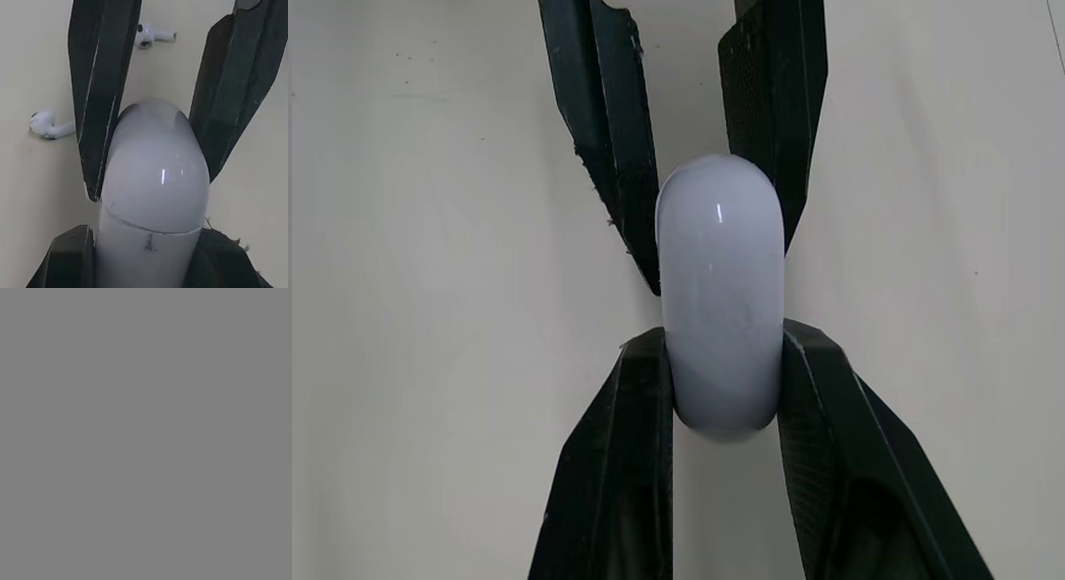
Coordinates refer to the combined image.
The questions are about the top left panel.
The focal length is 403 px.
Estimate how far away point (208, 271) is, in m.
0.071
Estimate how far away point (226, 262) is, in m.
0.071
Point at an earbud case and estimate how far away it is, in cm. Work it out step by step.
Pixel: (149, 212)
Endpoints: (102, 203), (203, 219)
Size in the image = √((203 - 102)² + (219 - 203)²) = 102 px
Physical size ≈ 2.0 cm
Depth = focal length × physical size / size in the image = 403 × 2.0 / 102 = 7.9 cm
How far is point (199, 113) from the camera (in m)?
0.094
